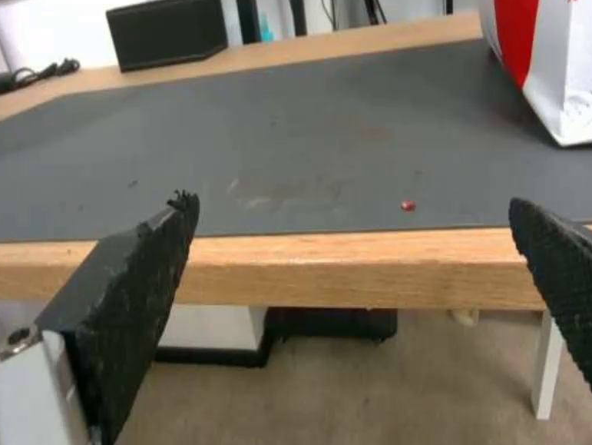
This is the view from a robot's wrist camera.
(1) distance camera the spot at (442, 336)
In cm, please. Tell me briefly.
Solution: The depth of the spot at (442, 336) is 118.4 centimetres.
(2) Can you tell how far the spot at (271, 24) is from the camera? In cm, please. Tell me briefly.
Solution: The spot at (271, 24) sits 138.5 centimetres from the camera.
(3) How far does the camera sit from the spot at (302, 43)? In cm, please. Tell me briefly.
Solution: The spot at (302, 43) is at a depth of 73.3 centimetres.
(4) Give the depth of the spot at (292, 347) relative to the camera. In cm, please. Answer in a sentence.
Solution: Looking through the camera, the spot at (292, 347) is about 128.7 centimetres away.
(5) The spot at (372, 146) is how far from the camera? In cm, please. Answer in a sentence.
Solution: From the look of it, the spot at (372, 146) is 30.8 centimetres from the camera.
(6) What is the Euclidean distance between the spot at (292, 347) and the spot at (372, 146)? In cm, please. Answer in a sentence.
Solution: The spot at (292, 347) and the spot at (372, 146) are 104.7 centimetres apart.
